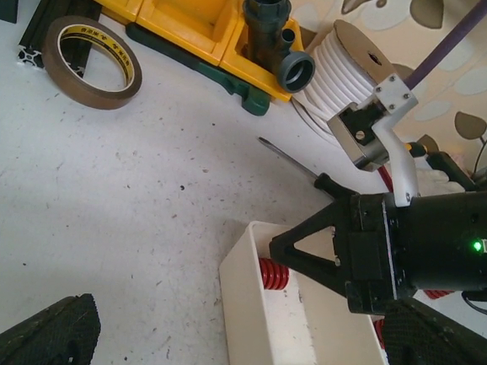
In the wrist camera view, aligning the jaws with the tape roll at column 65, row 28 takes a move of one hundred eighty-five millimetres to the left and eighty-eight millimetres up.
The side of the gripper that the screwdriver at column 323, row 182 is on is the right.
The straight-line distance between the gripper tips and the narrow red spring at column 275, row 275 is two hundred sixteen millimetres.
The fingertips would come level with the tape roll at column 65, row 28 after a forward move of three hundred one millimetres.
